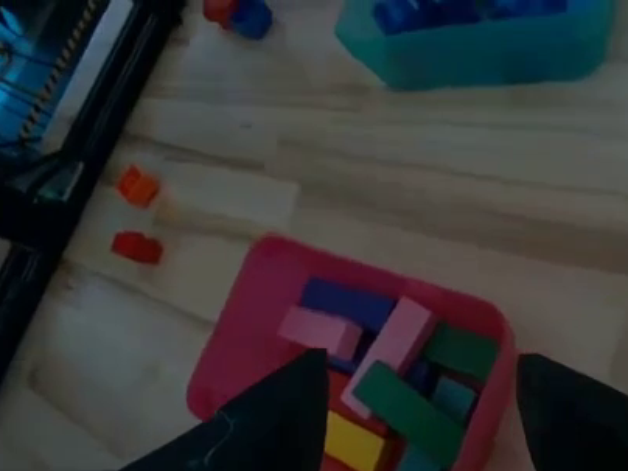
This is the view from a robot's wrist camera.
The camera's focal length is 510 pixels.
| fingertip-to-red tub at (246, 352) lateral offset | 104 mm left |
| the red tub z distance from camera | 349 mm |
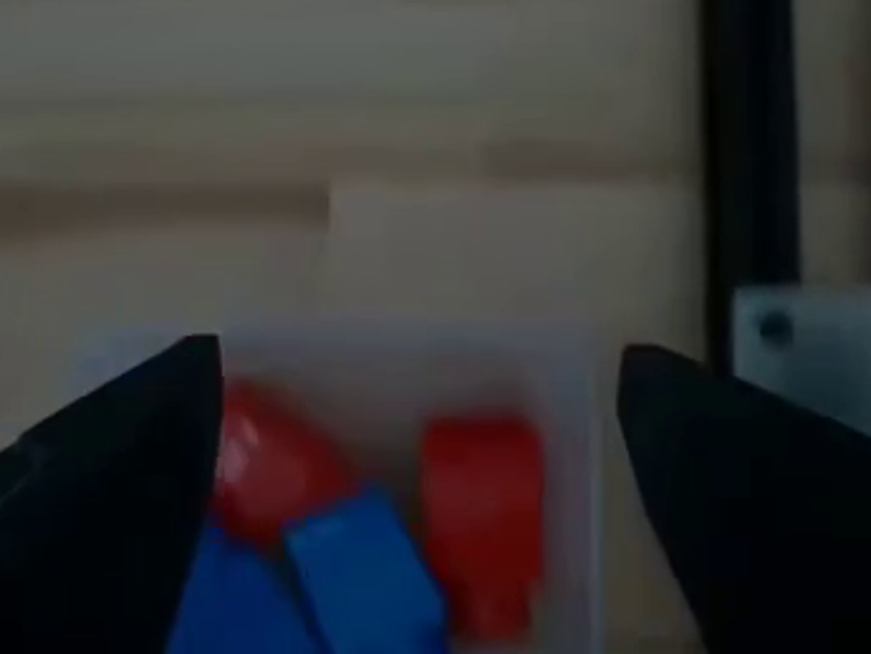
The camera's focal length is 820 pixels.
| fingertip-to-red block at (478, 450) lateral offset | 23 mm right |
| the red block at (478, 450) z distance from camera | 224 mm |
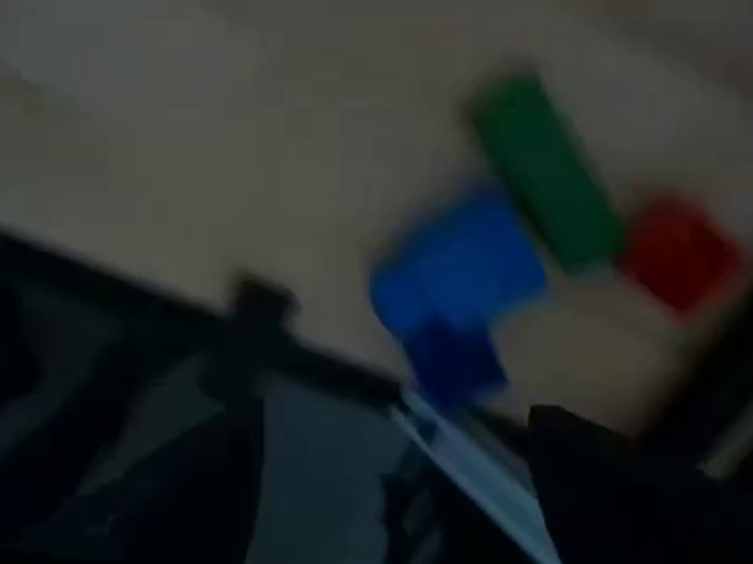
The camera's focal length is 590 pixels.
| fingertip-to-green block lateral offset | 48 mm right |
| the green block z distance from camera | 195 mm |
